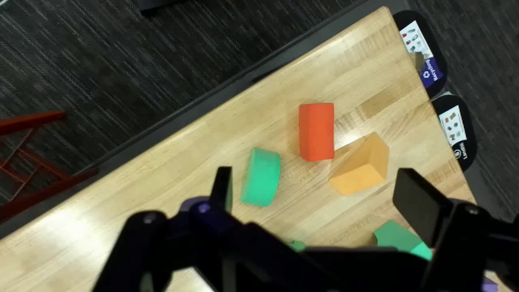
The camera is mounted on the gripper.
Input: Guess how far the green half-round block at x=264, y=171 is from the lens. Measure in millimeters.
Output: approximately 383 millimeters
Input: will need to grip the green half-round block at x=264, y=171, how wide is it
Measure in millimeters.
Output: approximately 42 millimeters
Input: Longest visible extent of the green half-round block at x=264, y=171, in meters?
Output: approximately 0.074 meters
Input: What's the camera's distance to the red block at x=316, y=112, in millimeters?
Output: approximately 384 millimeters
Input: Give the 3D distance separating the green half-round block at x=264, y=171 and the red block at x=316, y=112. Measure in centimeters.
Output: approximately 10.2 centimeters
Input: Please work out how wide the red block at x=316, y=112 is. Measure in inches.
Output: approximately 1.8 inches
